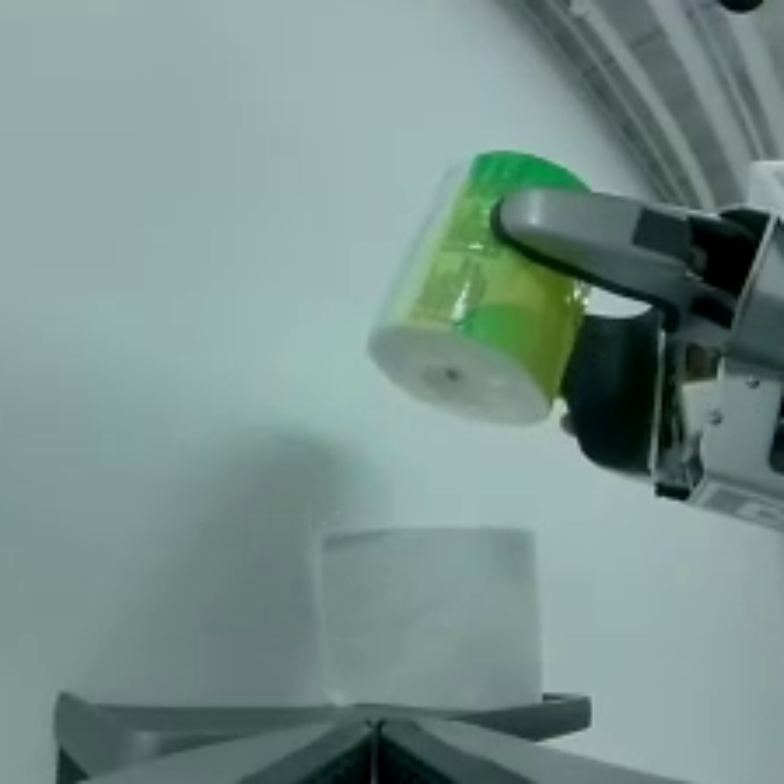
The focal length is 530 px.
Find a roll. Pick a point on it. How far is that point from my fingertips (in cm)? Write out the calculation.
Where the fingertips would meet: pixel (406, 706), depth ≈ 11.0 cm
Roll: pixel (481, 327), depth ≈ 19.8 cm
Forward = object depth − fingertip depth = 19.8 − 11.0 = 8.8 cm
Right of the fingertips ≈ 3.5 cm
Down from the fingertips ≈ -10.6 cm
Straight-line distance = √(forward² + right² + down²) = √(8.8² + 3.5² + (-10.6)²) = 14.2 cm
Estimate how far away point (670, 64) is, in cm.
132.7
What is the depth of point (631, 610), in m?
0.60
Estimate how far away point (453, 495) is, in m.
0.39
